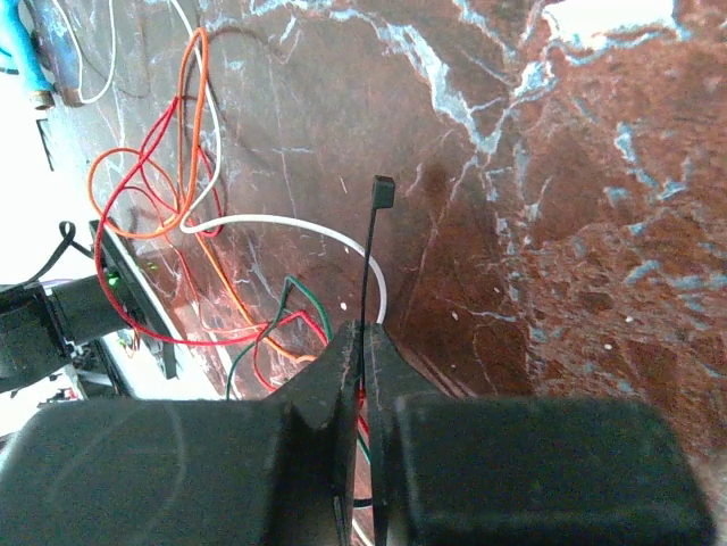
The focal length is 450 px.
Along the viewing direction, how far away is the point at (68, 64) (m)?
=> The point at (68, 64) sits about 0.373 metres away.
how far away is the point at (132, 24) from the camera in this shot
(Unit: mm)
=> The depth is 242 millimetres.
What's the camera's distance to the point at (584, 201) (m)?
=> The point at (584, 201) sits about 0.091 metres away.
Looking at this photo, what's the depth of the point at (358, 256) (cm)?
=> That's 15.5 centimetres.
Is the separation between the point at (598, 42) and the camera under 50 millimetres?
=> nope
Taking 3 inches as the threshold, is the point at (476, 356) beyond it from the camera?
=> yep
